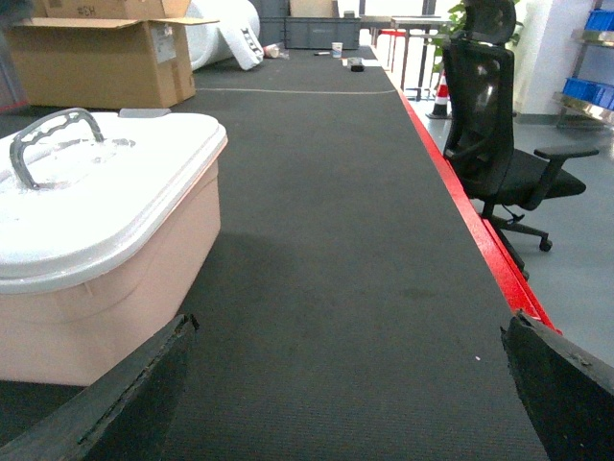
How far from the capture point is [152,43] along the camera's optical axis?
1.095 m

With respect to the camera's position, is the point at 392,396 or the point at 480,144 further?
the point at 480,144

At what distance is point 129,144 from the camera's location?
0.404 meters

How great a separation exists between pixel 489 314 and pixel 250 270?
28.4 centimetres

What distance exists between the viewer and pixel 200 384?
345 millimetres

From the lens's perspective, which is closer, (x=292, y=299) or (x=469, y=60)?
(x=292, y=299)

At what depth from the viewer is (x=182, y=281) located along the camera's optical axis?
1.346ft

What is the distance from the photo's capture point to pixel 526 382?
0.091 m

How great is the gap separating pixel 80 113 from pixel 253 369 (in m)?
0.305

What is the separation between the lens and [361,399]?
334mm

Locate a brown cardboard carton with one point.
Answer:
(106,62)

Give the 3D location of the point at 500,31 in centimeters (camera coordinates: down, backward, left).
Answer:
(-73.6, -134.7, -66.2)

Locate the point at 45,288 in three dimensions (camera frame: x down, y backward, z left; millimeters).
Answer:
(30, -231, 161)

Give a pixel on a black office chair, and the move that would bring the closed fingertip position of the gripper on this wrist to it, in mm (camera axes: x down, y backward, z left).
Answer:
(499,144), offset (-403, -1429, -737)

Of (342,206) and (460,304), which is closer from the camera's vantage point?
(460,304)

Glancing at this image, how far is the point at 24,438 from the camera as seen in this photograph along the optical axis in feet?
0.212

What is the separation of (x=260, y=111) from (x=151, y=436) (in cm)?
119.4

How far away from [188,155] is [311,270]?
0.204 meters

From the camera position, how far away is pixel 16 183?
1.065ft
